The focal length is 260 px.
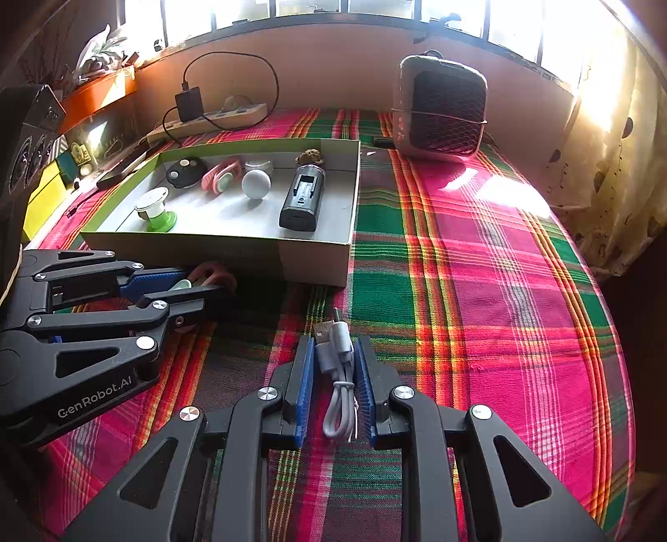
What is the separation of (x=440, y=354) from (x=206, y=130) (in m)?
0.49

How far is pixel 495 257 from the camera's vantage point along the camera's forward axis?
0.569 feet

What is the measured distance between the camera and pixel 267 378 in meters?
0.12

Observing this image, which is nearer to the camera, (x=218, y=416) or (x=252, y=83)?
(x=218, y=416)

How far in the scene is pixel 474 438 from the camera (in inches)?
2.16

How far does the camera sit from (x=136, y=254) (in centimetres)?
15.3

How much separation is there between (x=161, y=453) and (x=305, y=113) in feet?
1.68

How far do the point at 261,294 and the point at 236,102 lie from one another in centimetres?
44.6

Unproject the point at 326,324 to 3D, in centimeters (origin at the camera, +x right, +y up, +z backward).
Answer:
(-0.3, -2.2, -12.6)

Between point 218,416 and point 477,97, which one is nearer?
point 218,416

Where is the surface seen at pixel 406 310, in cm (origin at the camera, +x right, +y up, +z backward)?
(4.3, -1.8, -14.4)

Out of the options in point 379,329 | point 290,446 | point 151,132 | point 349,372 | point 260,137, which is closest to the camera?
point 290,446

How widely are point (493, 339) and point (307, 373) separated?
113 mm

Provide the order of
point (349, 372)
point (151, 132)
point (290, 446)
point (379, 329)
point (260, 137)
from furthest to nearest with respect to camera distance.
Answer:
point (151, 132)
point (260, 137)
point (379, 329)
point (349, 372)
point (290, 446)

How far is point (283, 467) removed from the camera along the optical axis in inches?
3.59

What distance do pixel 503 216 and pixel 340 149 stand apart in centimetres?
17.6

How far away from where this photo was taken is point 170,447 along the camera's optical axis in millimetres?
51

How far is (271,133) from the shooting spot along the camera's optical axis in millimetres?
331

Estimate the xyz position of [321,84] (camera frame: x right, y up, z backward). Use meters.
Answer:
(-0.021, 0.388, -0.404)

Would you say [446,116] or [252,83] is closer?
[446,116]

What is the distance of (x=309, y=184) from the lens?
7.45 inches

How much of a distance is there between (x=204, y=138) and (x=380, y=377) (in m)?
0.44

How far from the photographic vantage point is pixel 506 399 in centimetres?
10.6
